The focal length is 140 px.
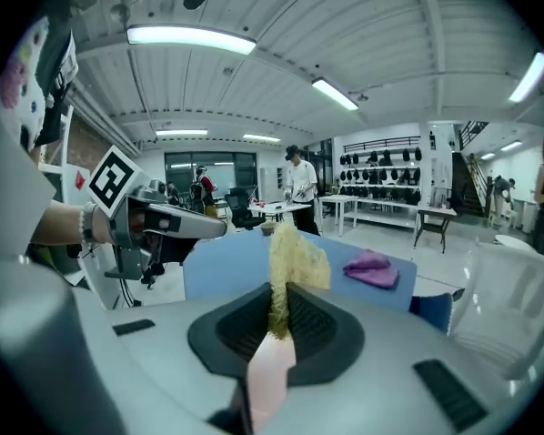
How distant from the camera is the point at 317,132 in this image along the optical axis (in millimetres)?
3667

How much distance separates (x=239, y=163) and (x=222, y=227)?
4.804 metres

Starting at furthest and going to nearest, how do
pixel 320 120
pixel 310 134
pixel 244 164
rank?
1. pixel 244 164
2. pixel 310 134
3. pixel 320 120

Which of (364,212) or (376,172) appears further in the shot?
(364,212)

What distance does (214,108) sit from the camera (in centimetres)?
225.2

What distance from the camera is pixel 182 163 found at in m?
3.827

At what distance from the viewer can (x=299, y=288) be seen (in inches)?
3.55

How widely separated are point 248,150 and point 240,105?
2.135 metres

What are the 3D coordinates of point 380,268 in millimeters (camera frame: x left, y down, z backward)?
(-313, 152, -316)

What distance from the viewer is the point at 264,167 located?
436.0 cm

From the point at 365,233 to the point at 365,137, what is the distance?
282.5 cm

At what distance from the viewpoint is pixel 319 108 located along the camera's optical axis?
7.696ft

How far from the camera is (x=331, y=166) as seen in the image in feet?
13.694

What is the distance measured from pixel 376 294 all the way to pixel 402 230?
308.2 cm

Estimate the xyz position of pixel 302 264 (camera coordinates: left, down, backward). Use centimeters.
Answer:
(-2.7, 4.2, -11.8)

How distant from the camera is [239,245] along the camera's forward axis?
0.616 metres

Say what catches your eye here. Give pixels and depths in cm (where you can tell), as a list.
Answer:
- pink plate [267, 370]
- sponge [294, 252]: 11.9 cm

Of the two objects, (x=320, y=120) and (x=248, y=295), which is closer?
(x=248, y=295)
